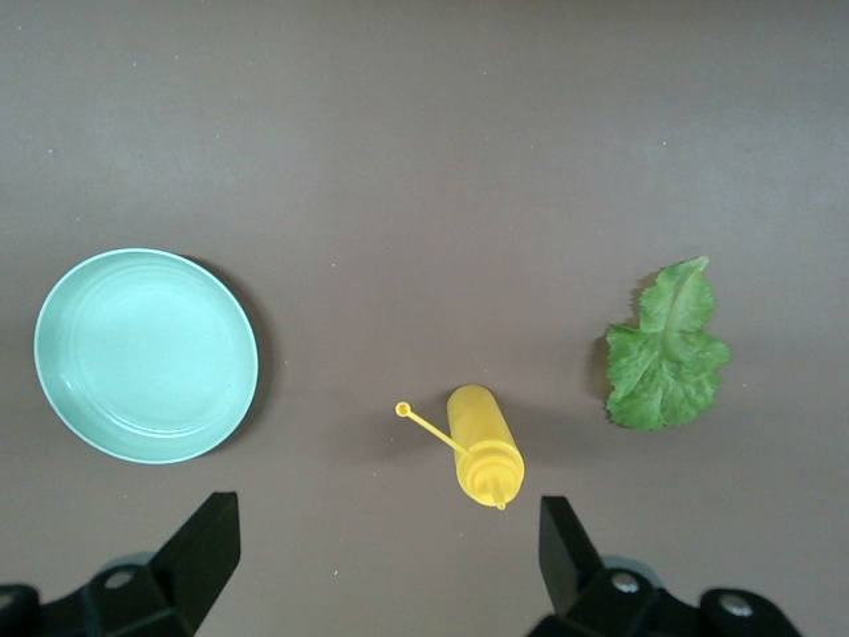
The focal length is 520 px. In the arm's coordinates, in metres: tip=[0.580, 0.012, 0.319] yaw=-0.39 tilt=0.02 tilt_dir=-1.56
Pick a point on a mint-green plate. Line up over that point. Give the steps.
Mint-green plate: pixel (149, 364)
Where the gripper would land: (410, 338)
Error right in the image ~ -0.245 m
Error up in the image ~ -0.021 m
Image right, in the arm's axes = (cos(yaw), sin(yaw)) = (cos(-0.39), sin(-0.39)) = (0.925, -0.380)
Image up, in the arm's axes = (-sin(yaw), cos(yaw)) = (0.380, 0.925)
Move = error right * image right + error up * image up = -0.245 * (0.925, -0.380) + (-0.021) * (0.380, 0.925) = (-0.235, 0.074) m
Target = tip + move = (0.580, 0.012) + (-0.235, 0.074) = (0.345, 0.086) m
Length of the move = sqrt((-0.235)**2 + 0.074**2) = 0.246 m
Lined up to begin with (within 0.02 m)? 0.246 >= 0.02, so no
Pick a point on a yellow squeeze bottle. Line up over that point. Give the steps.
Yellow squeeze bottle: pixel (491, 465)
Where the gripper would land: (410, 338)
Error right in the image ~ 0.056 m
Error up in the image ~ -0.063 m
Image right, in the arm's axes = (cos(yaw), sin(yaw)) = (cos(-0.39), sin(-0.39)) = (0.925, -0.380)
Image up, in the arm's axes = (-sin(yaw), cos(yaw)) = (0.380, 0.925)
Move = error right * image right + error up * image up = 0.056 * (0.925, -0.380) + (-0.063) * (0.380, 0.925) = (0.028, -0.080) m
Target = tip + move = (0.580, 0.012) + (0.028, -0.080) = (0.608, -0.068) m
Length of the move = sqrt(0.028**2 + (-0.080)**2) = 0.085 m
Lined up to begin with (within 0.02 m)? 0.085 >= 0.02, so no
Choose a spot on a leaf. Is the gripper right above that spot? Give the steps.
Leaf: pixel (665, 364)
Where the gripper would land: (410, 338)
Error right in the image ~ 0.238 m
Error up in the image ~ -0.026 m
Image right, in the arm's axes = (cos(yaw), sin(yaw)) = (cos(-0.39), sin(-0.39)) = (0.925, -0.380)
Image up, in the arm's axes = (-sin(yaw), cos(yaw)) = (0.380, 0.925)
Move = error right * image right + error up * image up = 0.238 * (0.925, -0.380) + (-0.026) * (0.380, 0.925) = (0.210, -0.114) m
Target = tip + move = (0.580, 0.012) + (0.210, -0.114) = (0.790, -0.102) m
Length of the move = sqrt(0.210**2 + (-0.114)**2) = 0.239 m
Lined up (within 0.02 m)? 0.239 >= 0.02, so no
